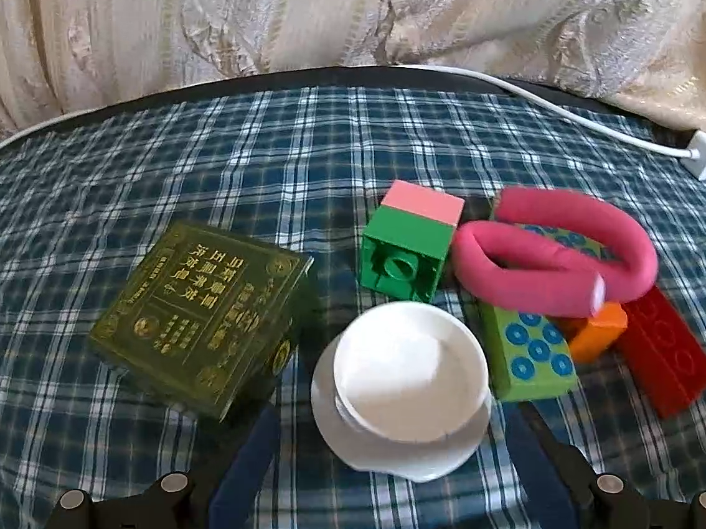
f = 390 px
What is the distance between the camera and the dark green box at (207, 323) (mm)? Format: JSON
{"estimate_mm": 113}
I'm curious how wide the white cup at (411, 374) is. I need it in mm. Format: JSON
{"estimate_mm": 49}
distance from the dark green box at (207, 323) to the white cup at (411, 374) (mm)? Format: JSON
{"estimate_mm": 67}
